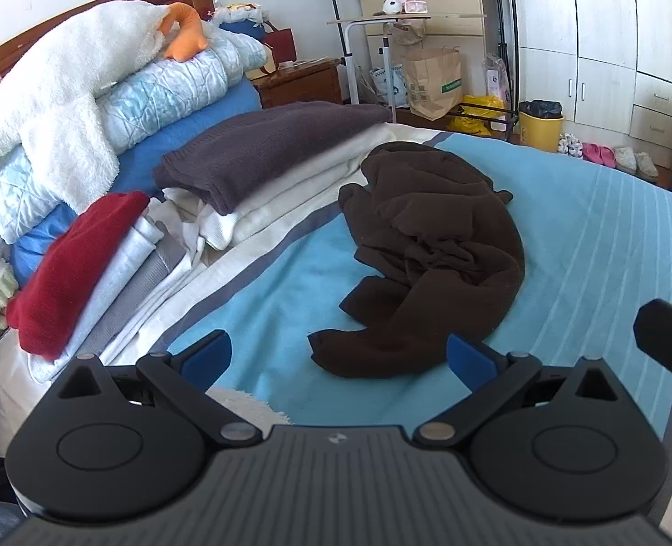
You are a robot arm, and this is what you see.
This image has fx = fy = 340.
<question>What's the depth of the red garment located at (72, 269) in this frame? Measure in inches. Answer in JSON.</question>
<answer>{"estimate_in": 11.2}</answer>
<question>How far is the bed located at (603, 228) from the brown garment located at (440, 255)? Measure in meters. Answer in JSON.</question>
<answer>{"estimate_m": 0.253}</answer>
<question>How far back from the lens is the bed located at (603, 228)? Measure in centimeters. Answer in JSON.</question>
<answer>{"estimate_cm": 33.0}</answer>
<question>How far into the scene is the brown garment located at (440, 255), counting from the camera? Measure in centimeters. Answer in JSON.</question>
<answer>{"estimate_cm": 29.6}</answer>
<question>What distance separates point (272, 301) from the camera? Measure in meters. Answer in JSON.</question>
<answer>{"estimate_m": 0.347}</answer>
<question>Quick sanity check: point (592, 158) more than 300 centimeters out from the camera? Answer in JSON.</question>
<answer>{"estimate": false}</answer>
